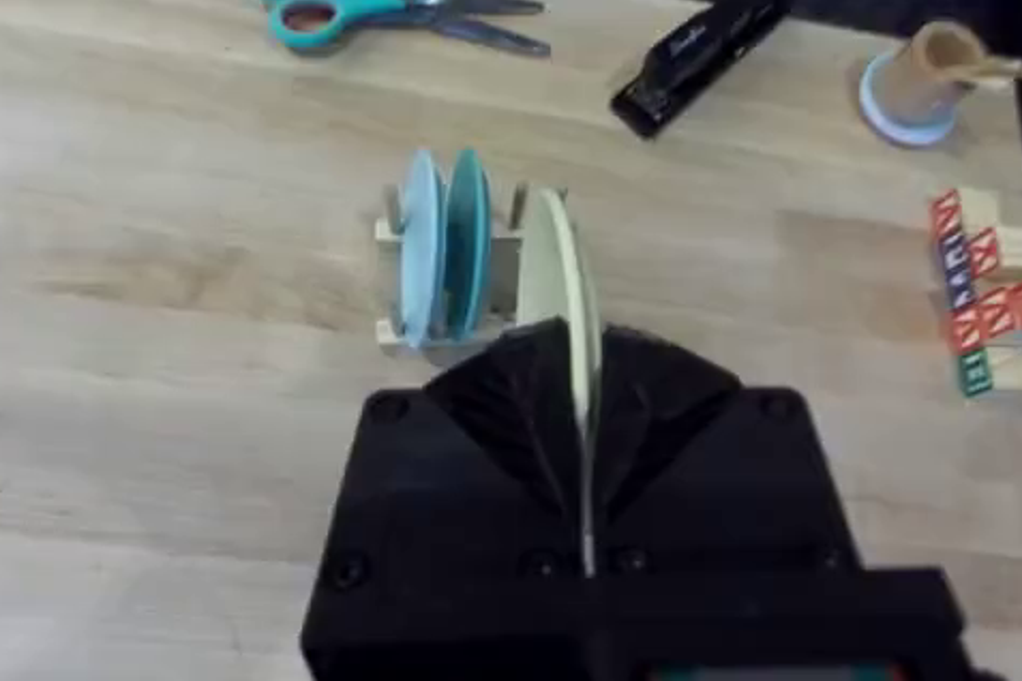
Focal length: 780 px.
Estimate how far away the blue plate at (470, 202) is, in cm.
43.2
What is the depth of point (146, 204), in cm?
49.6
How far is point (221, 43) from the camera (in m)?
0.55
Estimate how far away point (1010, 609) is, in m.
0.49
